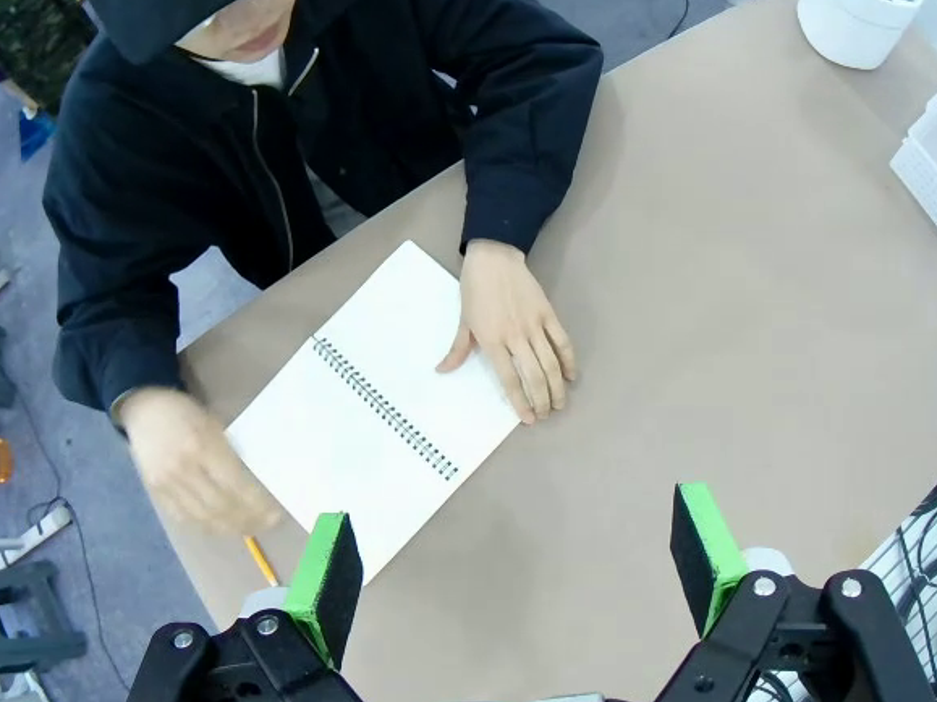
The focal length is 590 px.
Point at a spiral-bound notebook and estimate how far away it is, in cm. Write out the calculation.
Location: (358, 432)
Endpoints: (309, 338), (464, 481)
Span in the image = √((464 − 309)² + (481 − 338)²) = 211 px
Real span ≈ 21.0 cm
Depth = focal length × real span ÷ span in the image = 590 × 21.0 ÷ 211 = 58.7 cm
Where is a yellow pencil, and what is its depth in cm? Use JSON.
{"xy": [251, 542], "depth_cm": 54.5}
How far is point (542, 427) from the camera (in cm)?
54.0
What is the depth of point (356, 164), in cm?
66.0
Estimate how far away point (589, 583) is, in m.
0.502
